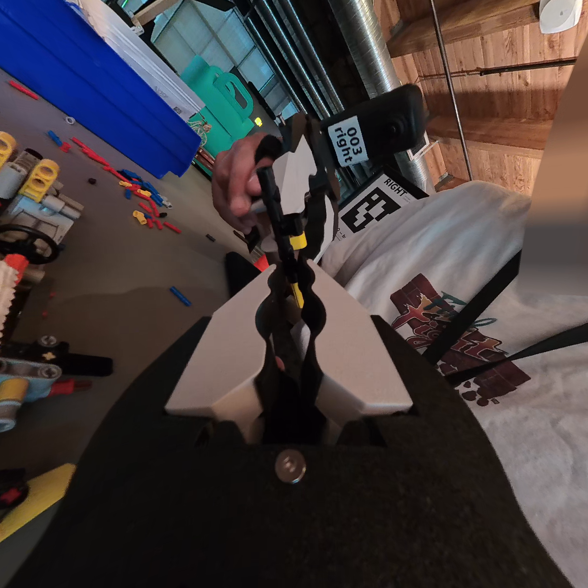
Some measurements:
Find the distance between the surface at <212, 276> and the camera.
approximately 33.1 cm
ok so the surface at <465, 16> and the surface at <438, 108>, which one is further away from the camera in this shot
the surface at <438, 108>
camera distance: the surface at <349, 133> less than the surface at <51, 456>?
no
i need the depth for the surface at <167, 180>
approximately 45.3 cm
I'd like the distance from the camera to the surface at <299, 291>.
approximately 14.3 cm
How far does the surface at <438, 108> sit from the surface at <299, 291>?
approximately 507.7 cm
